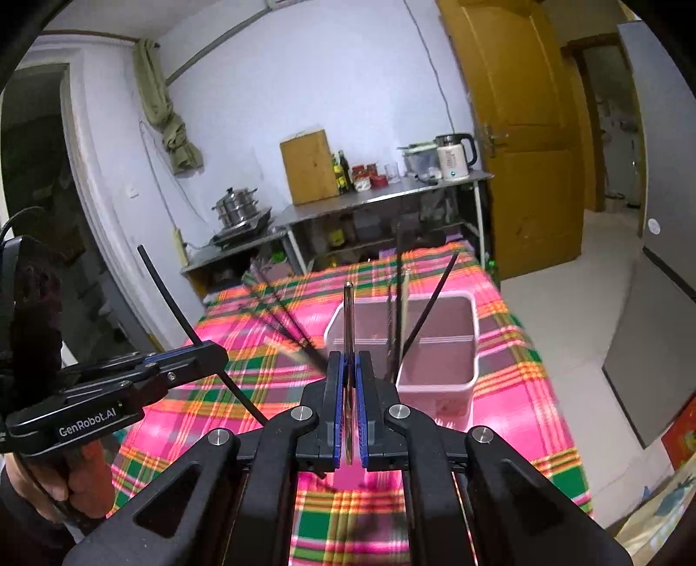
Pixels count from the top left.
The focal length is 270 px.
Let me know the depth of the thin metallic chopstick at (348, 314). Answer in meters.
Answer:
roughly 0.12 metres
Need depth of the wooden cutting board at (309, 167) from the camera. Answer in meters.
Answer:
roughly 1.53 metres
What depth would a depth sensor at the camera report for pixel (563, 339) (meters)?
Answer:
roughly 1.01 metres
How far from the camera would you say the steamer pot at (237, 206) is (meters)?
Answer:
roughly 1.40 metres
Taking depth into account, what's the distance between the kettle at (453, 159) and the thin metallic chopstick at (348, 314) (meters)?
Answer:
roughly 1.29 metres
